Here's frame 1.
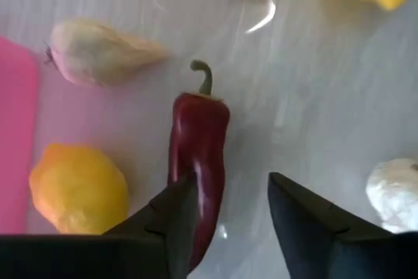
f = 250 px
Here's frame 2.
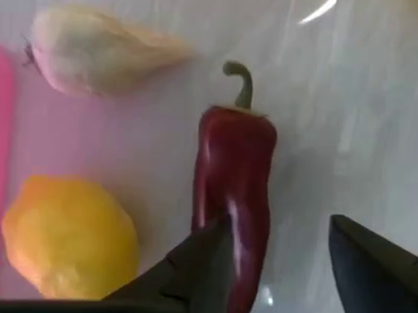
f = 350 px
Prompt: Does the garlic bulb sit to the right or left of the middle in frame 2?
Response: left

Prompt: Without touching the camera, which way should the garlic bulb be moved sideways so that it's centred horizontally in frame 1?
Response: right

